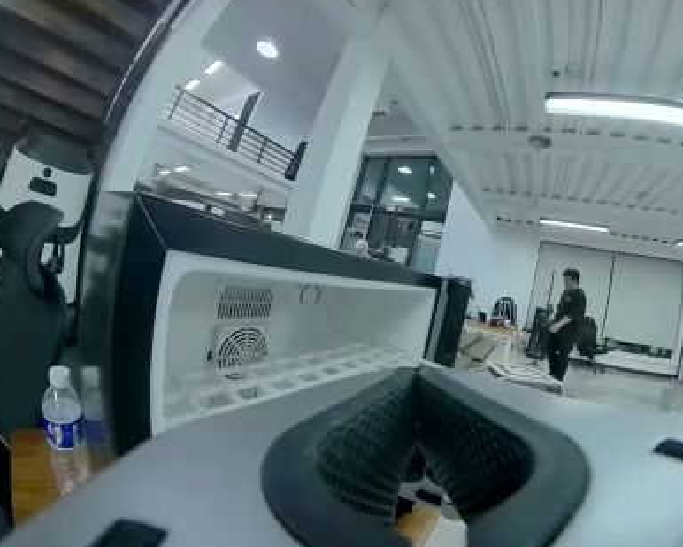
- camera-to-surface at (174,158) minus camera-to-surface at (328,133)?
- 2.7 meters
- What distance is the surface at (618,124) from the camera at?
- 1.3 meters
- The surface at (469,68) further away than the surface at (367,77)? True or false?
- true
